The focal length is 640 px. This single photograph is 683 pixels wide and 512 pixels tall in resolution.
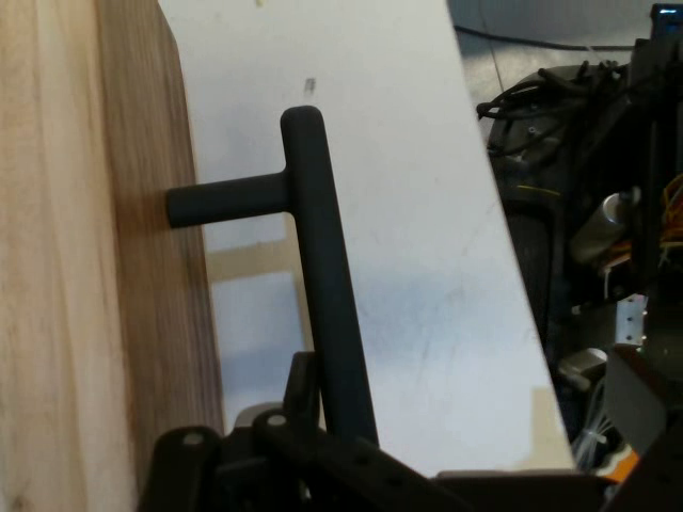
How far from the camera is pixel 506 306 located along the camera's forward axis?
26.4cm

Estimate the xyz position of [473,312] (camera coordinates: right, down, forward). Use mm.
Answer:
(54, 23, 264)

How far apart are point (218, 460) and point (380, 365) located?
0.145m

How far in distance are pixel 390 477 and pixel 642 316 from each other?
18.73 inches

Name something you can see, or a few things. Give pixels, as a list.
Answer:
- bar (326, 276)

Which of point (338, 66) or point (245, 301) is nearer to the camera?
point (245, 301)

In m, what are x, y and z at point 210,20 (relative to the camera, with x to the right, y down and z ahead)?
(-0.062, -0.111, 0.307)

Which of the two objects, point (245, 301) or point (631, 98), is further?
point (631, 98)

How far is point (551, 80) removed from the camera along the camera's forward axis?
0.709m

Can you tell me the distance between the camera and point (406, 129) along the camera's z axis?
287mm

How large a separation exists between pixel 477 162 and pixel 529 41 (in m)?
0.745

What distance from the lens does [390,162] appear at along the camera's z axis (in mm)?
284

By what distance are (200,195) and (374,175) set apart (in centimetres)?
10.1

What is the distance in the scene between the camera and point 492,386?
256 mm

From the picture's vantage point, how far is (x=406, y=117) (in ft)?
0.948

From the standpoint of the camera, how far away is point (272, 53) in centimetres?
30.1

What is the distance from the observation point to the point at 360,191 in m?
0.281

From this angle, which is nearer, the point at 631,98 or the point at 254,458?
the point at 254,458
